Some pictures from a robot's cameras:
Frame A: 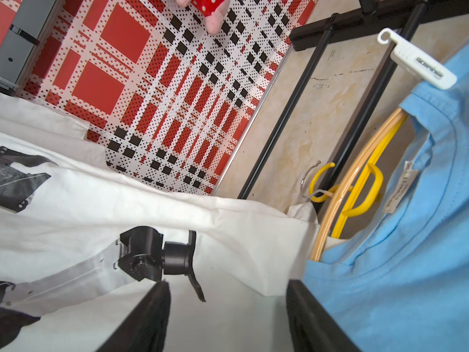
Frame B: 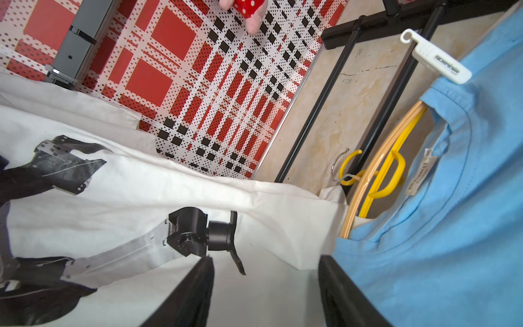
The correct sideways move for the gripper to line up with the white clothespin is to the right.
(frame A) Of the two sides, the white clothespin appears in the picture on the right.
